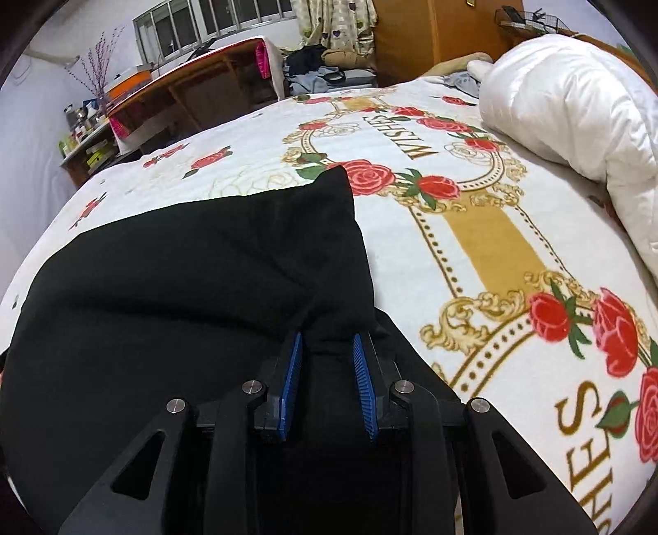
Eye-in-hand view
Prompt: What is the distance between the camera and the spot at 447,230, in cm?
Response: ~21.7 cm.

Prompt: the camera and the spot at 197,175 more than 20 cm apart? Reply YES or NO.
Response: YES.

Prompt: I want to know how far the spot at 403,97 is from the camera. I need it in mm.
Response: ~599 mm.

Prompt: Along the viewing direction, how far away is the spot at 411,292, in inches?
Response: ~7.1 in.

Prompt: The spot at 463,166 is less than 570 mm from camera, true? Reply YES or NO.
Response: YES.

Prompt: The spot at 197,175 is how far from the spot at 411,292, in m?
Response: ~0.427 m.

